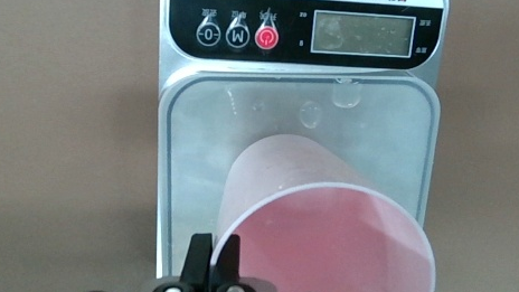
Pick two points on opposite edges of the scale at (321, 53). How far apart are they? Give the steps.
Physical span: about 14.3 cm
Opposite edges: (159, 114), (438, 118)
Apparent span = sqrt((438 - 159)^2 + (118 - 114)^2) = 279 px
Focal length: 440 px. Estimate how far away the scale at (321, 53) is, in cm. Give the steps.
Depth = focal length * physical span / apparent span = 440 * 14.3 / 279 = 22.6 cm
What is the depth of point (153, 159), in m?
0.25
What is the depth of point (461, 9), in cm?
24.1
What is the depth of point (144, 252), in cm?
26.2
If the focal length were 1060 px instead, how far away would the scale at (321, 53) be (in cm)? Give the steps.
Depth = focal length * physical span / apparent span = 1060 * 14.3 / 279 = 54.3 cm
